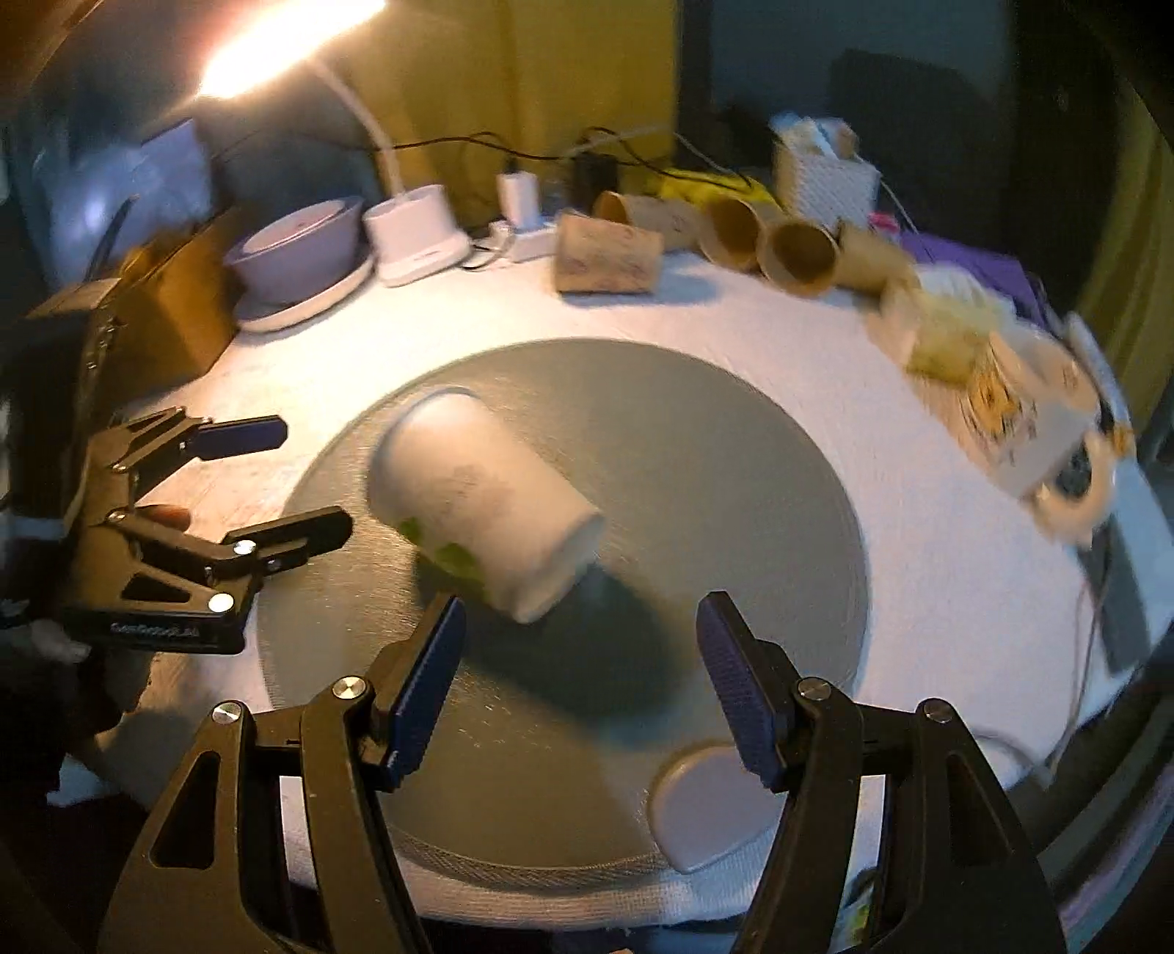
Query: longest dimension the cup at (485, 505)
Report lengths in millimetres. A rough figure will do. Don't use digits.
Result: ninety-two millimetres
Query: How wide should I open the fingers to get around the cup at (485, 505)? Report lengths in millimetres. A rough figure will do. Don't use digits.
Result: fifty-seven millimetres
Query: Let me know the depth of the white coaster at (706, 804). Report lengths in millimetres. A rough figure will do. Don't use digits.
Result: one hundred twenty-five millimetres
